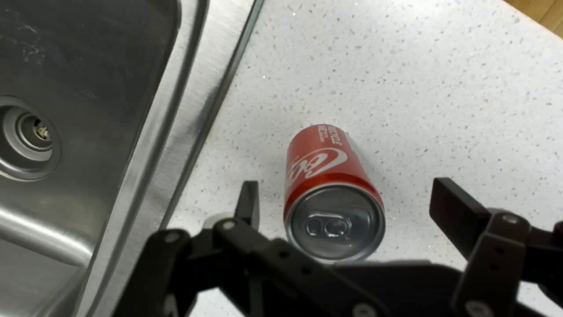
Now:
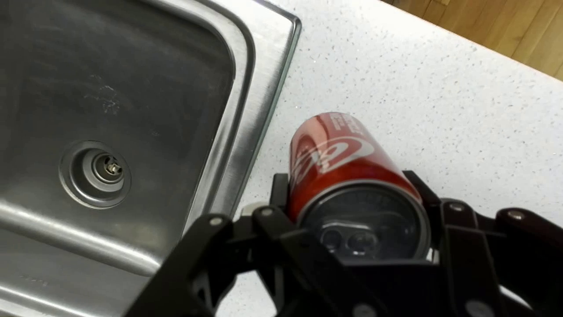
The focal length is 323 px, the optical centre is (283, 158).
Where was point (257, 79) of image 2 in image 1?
[210, 31]
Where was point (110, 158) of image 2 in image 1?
[40, 120]
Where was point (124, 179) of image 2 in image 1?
[53, 148]
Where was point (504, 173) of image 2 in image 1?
[524, 190]
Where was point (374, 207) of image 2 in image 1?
moved
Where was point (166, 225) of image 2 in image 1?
[101, 206]
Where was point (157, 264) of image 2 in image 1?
[88, 252]
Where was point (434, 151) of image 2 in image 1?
[440, 154]
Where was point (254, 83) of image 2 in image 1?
[206, 37]
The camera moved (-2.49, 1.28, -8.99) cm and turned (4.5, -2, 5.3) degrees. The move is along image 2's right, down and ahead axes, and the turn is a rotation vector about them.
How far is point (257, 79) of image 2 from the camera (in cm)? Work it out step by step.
Match in image 1: (210, 31)
Lens distortion: small
Corrected for the turn = (210, 31) rotated by (-4.5, 2, -5.3) degrees = (214, 67)
Disparity in x = 214 - 257 = -43 px
Pixels from centre = 214 - 283 = -69 px
Depth = (focal length * move right - pixels from centre * move ahead) / disparity = (323 * (-2.49) - (-69) * (-8.99)) / (-43) = (-804.27 - 620.31) / (-43) = -1424.58 / (-43) = 33.1 cm
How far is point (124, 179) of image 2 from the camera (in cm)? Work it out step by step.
Match in image 1: (53, 148)
Lens distortion: small
Corrected for the turn = (53, 148) rotated by (-4.5, 2, -5.3) degrees = (70, 194)
Disparity in x = 70 - 124 = -54 px
Pixels from centre = 70 - 283 = -213 px
Depth = (focal length * move right - pixels from centre * move ahead) / disparity = (323 * (-2.49) - (-213) * (-8.99)) / (-54) = (-804.27 - 1914.87) / (-54) = -2719.14 / (-54) = 50.4 cm
